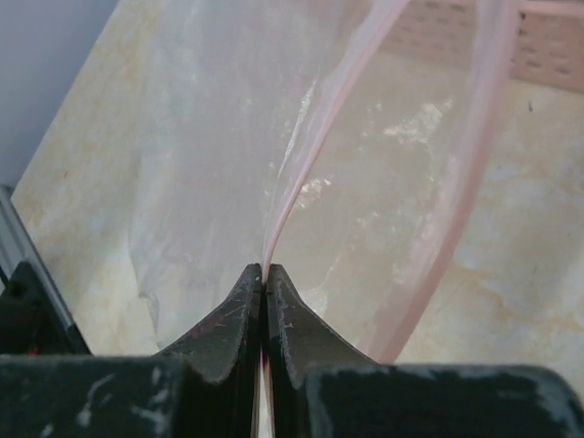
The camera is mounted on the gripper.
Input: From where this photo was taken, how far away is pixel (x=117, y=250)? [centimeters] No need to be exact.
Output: 45
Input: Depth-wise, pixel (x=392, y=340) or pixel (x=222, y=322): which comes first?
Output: pixel (x=222, y=322)
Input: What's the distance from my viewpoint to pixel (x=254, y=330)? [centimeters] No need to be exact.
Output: 9
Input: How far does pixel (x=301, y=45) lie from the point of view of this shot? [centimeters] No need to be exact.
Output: 34
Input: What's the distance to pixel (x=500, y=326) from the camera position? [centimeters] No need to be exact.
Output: 24
